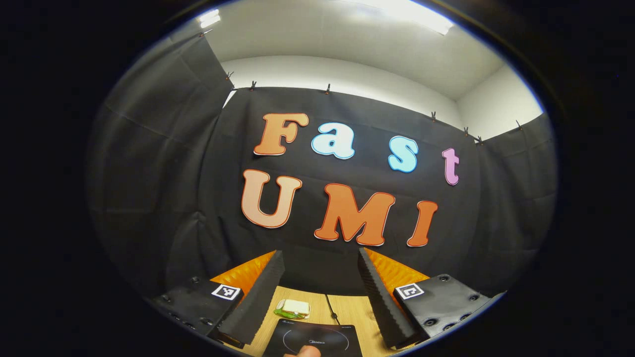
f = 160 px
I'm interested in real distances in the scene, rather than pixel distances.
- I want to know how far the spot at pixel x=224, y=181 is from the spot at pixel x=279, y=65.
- ~275.3 cm.
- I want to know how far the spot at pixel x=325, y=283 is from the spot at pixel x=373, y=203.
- ~55.8 cm.
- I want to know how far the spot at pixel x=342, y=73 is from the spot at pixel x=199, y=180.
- ~267.5 cm.
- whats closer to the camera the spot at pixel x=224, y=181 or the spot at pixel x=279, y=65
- The spot at pixel x=224, y=181.
